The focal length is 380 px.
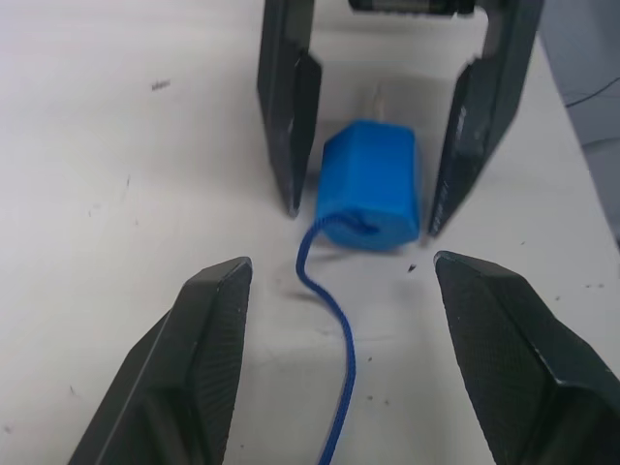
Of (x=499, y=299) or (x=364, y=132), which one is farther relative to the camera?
(x=364, y=132)

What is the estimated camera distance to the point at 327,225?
0.11 m

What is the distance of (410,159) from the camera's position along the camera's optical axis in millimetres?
112

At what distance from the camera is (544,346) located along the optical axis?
0.06m

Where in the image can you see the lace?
(350, 356)

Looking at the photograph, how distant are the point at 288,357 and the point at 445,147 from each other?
73 mm

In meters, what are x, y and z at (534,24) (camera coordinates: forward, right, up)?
(0.097, 0.058, 0.053)

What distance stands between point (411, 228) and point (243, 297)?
49 mm

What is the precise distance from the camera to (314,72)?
11.4 cm

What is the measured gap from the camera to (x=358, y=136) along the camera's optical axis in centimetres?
11.3

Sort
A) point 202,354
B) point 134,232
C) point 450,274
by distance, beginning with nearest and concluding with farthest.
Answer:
point 202,354 → point 450,274 → point 134,232

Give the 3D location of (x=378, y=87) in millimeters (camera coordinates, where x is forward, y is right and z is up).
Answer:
(121, 22, 46)

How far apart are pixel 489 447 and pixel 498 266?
0.118ft

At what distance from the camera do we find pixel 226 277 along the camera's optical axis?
78mm

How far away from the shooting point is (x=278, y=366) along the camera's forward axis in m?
0.10

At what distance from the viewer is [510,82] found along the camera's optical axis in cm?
9.9

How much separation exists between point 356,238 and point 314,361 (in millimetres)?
37

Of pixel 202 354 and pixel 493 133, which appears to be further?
pixel 493 133
